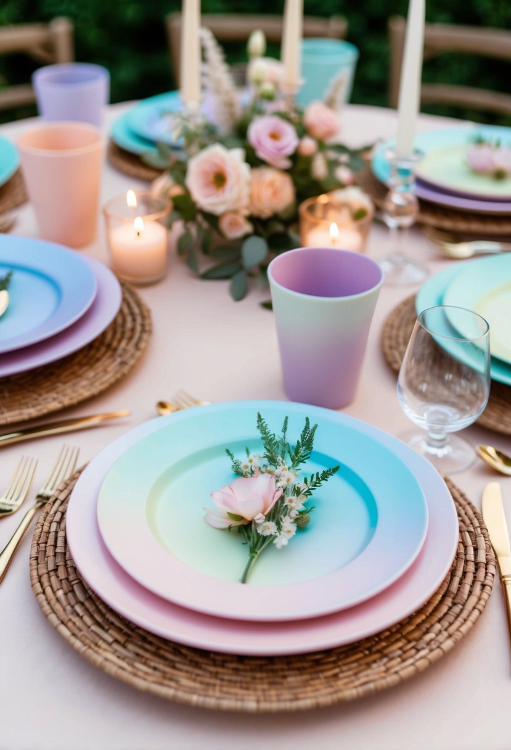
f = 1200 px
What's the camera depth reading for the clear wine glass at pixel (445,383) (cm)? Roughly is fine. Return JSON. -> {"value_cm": 94}
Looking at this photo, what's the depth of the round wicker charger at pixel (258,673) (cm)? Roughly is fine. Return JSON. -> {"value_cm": 75}
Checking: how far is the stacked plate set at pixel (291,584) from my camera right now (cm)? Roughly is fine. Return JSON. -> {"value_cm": 79}
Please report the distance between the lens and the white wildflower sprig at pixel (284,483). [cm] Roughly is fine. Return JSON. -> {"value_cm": 83}
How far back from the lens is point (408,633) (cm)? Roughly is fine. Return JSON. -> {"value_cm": 78}
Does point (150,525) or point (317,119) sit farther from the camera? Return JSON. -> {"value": "point (317,119)"}
